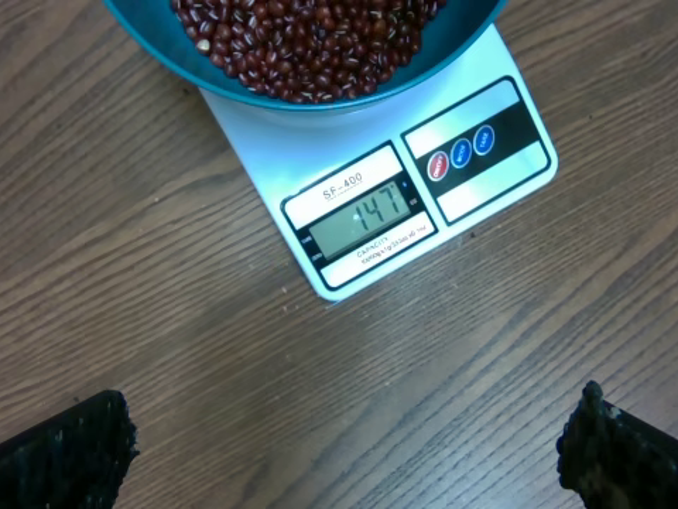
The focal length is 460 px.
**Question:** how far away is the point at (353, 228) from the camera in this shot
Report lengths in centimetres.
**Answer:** 24.3 centimeters.

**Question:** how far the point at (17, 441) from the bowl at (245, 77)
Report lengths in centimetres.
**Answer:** 17.5 centimeters.

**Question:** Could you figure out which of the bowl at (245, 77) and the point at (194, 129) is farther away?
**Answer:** The point at (194, 129).

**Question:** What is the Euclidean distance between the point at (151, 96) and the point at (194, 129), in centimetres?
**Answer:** 2.9 centimeters.

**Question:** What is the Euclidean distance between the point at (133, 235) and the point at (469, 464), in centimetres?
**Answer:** 23.3 centimeters.

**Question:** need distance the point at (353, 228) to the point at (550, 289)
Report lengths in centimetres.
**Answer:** 12.2 centimeters.

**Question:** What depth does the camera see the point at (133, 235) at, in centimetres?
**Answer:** 26.0 centimeters.

